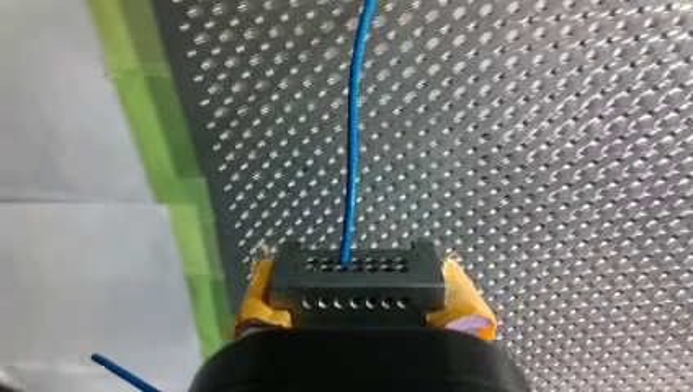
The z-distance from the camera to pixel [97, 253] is 50.5 cm.
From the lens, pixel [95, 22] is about 38.8 cm away.
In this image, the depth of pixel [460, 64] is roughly 39.1 cm.
